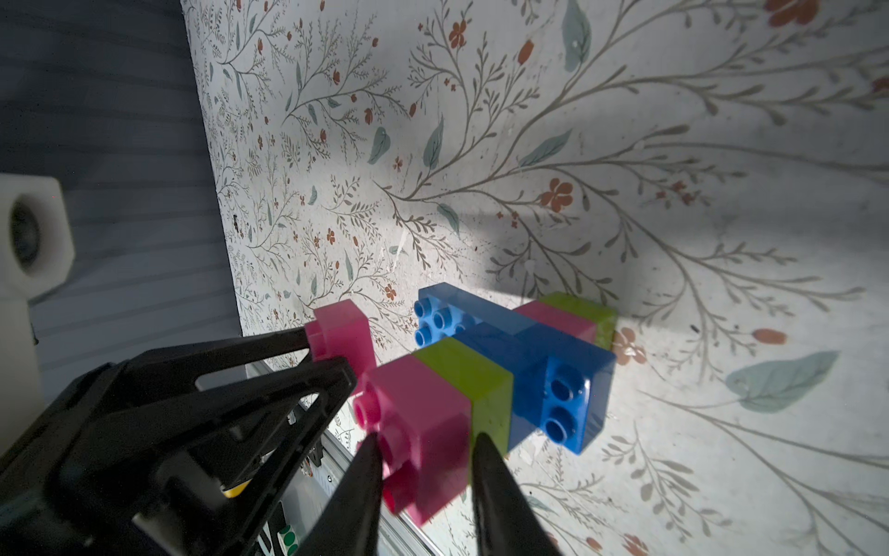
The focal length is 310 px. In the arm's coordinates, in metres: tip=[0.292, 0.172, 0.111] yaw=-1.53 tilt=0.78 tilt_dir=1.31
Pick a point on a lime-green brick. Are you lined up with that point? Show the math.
Lime-green brick: pixel (473, 373)
Where the gripper would land if it went straight down: (433, 449)
Error right in the image ≈ 0.003 m
Error up in the image ≈ 0.018 m
Image right, in the arm's axes = (cos(yaw), sin(yaw)) = (cos(-1.53), sin(-1.53)) = (0.041, -0.999)
Image up, in the arm's axes = (-sin(yaw), cos(yaw)) = (0.999, 0.041)
Move = error right * image right + error up * image up = 0.003 * (0.041, -0.999) + 0.018 * (0.999, 0.041) = (0.018, -0.002) m
Target = tip + move = (0.292, 0.172) + (0.018, -0.002) = (0.310, 0.170) m
Distance to move = sqrt(0.018^2 + (-0.002)^2) = 0.018 m
Lined up (within 0.02 m)? 0.018 < 0.02, so yes
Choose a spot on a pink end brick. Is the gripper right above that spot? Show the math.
Pink end brick: pixel (409, 406)
Where the gripper would land if it went straight down: (433, 449)
Error right in the image ≈ -0.001 m
Error up in the image ≈ 0.017 m
Image right, in the arm's axes = (cos(yaw), sin(yaw)) = (cos(-1.53), sin(-1.53)) = (0.041, -0.999)
Image up, in the arm's axes = (-sin(yaw), cos(yaw)) = (0.999, 0.041)
Move = error right * image right + error up * image up = -0.001 * (0.041, -0.999) + 0.017 * (0.999, 0.041) = (0.017, 0.002) m
Target = tip + move = (0.292, 0.172) + (0.017, 0.002) = (0.309, 0.174) m
Distance to move = sqrt(0.017^2 + 0.002^2) = 0.017 m
Lined up (within 0.02 m)? 0.017 < 0.02, so yes
